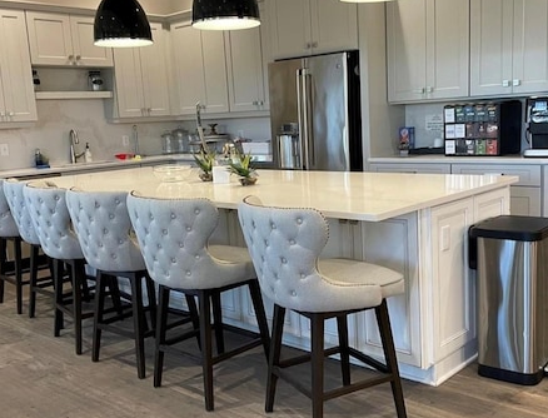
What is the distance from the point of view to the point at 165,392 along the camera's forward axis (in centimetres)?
293

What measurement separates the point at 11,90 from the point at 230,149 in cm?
320

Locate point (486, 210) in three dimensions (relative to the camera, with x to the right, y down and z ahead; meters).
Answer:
(1.06, 0.01, 2.97)

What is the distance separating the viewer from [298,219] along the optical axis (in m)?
2.16

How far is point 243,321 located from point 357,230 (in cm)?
108

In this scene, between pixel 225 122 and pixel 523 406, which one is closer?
pixel 523 406

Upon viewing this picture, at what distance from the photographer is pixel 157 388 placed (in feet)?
9.76

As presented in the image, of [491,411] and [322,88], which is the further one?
[322,88]

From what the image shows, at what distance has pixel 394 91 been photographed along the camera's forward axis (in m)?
5.13

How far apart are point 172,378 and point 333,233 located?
1.10m

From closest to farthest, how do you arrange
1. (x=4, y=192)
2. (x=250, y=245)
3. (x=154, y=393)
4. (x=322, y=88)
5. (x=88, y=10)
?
(x=250, y=245)
(x=154, y=393)
(x=4, y=192)
(x=322, y=88)
(x=88, y=10)

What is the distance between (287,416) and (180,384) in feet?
2.16

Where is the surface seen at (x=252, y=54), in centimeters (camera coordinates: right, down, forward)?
(-22, -157, 615)

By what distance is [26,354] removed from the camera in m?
3.55

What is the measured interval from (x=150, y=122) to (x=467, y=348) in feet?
16.9

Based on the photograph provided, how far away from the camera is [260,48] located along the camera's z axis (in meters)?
6.01

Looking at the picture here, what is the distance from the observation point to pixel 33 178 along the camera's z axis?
569 cm

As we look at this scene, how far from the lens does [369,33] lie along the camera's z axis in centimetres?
497

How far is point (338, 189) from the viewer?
3059mm

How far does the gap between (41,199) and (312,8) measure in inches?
118

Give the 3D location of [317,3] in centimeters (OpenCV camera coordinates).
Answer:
(38, -180, 526)

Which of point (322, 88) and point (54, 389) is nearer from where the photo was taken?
point (54, 389)

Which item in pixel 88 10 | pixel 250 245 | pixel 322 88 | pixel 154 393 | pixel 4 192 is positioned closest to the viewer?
pixel 250 245
